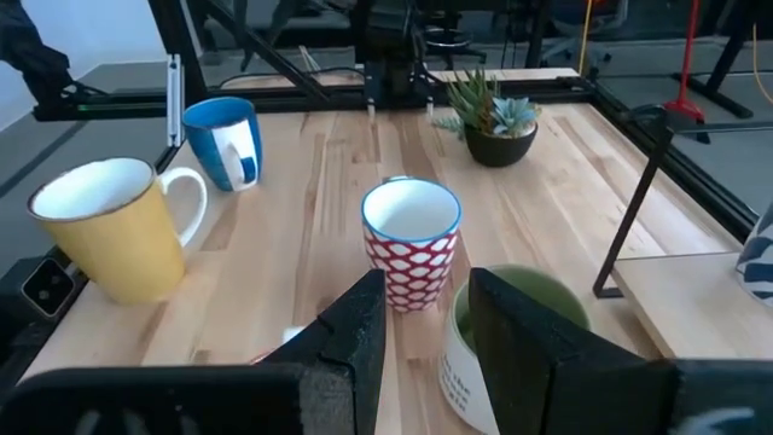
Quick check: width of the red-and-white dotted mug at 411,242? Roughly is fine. 7cm
